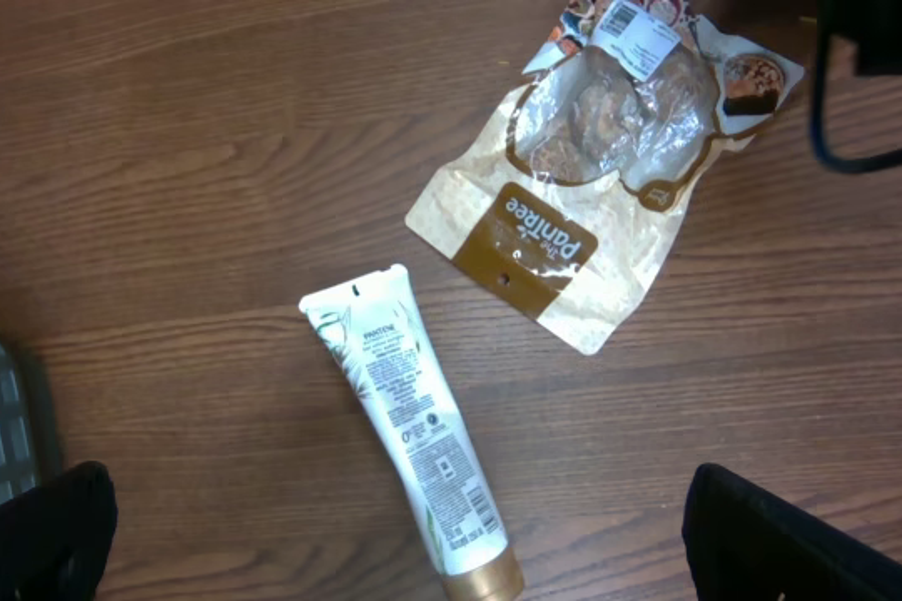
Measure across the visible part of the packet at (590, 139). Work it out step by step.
Physical size ≈ 13.7 cm
Opposite edges: (519, 88), (686, 208)
Apparent size = sqrt((686 - 519)^2 + (208 - 88)^2) = 206 px
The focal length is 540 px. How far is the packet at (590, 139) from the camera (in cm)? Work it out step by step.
Depth = focal length * physical size / apparent size = 540 * 13.7 / 206 = 35.9 cm
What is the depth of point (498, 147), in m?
0.370
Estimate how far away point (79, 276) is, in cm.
39.7
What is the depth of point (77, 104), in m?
0.411
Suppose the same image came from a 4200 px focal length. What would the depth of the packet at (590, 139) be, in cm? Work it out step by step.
Depth = focal length * physical size / apparent size = 4200 * 13.7 / 206 = 279.3 cm
